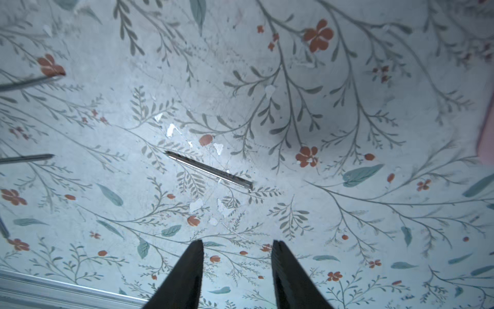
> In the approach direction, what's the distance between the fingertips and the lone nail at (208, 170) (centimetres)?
Approx. 5.7 centimetres
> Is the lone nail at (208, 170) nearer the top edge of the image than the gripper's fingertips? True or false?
True
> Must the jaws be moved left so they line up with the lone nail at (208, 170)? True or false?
True
